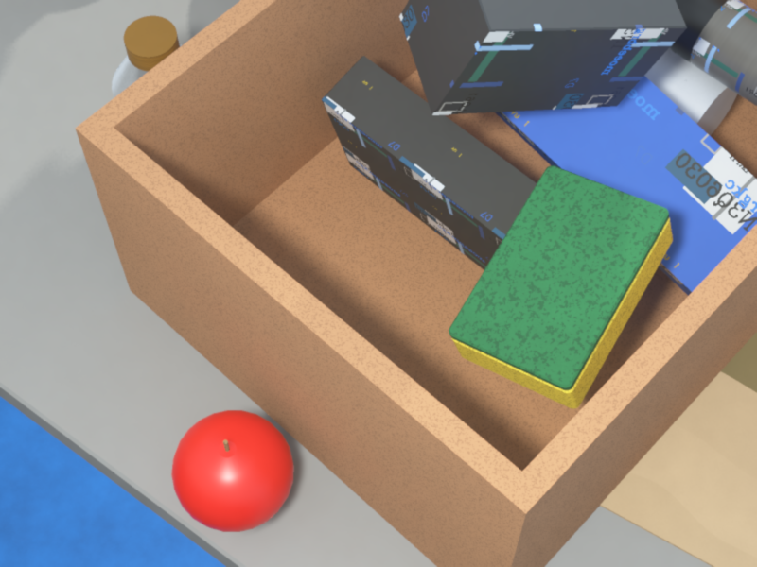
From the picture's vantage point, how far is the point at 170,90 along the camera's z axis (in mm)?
692

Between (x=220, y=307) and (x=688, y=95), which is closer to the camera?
(x=220, y=307)

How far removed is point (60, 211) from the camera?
33.48 inches

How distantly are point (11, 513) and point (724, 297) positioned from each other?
1.145 metres

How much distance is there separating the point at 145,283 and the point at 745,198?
350mm

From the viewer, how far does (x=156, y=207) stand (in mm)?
663

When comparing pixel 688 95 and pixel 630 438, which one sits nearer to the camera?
pixel 630 438

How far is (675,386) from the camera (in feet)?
2.234

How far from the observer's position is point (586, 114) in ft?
2.504

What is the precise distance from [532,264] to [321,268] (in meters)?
0.183

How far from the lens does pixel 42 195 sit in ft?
2.810

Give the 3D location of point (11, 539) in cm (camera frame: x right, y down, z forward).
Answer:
(-42.9, 30.0, 154.9)

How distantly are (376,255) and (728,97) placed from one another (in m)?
0.243

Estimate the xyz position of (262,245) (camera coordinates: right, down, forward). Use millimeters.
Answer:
(-73, -24, 834)

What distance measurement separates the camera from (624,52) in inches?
27.06

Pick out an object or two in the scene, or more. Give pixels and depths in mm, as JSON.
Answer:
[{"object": "sponge", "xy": [562, 284], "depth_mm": 673}]

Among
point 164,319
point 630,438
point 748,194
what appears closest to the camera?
point 630,438

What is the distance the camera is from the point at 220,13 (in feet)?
3.056
